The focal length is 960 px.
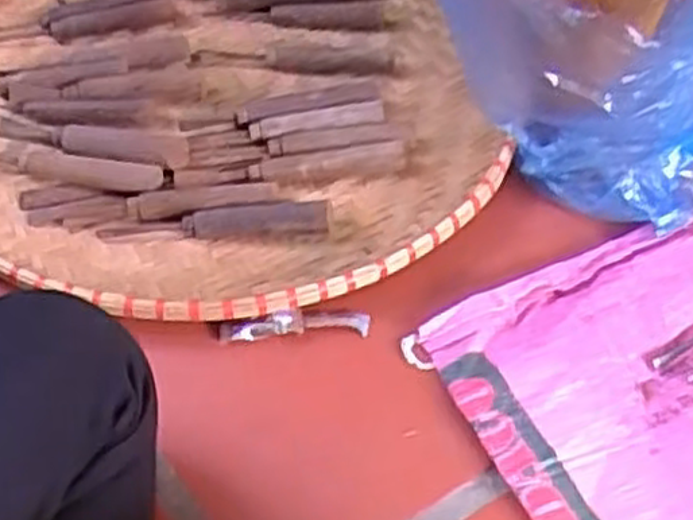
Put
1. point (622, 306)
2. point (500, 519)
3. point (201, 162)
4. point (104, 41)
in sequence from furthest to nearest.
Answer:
1. point (104, 41)
2. point (201, 162)
3. point (622, 306)
4. point (500, 519)

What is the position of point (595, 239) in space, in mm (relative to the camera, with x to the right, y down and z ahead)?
(176, -15, 710)

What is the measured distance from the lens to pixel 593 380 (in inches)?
24.88

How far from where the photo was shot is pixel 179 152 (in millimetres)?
737

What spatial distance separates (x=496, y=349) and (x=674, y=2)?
303mm

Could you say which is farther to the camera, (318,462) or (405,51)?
(405,51)

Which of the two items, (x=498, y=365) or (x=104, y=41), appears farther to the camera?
(x=104, y=41)

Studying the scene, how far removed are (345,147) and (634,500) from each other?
12.76 inches

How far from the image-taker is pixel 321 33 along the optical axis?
2.836 ft

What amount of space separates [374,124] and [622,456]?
30.5 centimetres

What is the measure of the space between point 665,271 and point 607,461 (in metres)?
0.155

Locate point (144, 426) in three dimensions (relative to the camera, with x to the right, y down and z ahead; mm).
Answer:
(-100, 83, 470)

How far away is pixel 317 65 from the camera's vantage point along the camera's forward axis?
2.719ft

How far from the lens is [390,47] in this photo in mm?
847

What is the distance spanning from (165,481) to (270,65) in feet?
1.331

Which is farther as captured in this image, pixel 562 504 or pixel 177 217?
pixel 177 217

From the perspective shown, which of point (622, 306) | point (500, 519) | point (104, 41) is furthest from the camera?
point (104, 41)

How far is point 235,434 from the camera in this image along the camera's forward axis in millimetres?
595

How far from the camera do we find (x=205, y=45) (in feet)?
2.758

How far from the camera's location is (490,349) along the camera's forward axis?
0.640 m

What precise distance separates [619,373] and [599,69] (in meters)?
0.197

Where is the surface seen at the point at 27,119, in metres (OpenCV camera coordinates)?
(-0.260, -0.115, 0.757)

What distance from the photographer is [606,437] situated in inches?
24.02
